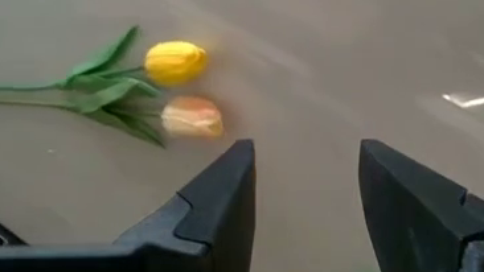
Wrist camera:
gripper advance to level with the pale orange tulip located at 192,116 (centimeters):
19
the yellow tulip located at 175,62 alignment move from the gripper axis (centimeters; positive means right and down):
(-8, 4)
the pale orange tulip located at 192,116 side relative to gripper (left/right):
left
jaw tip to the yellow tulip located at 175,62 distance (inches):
9
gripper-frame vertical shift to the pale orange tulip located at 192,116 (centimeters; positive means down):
8
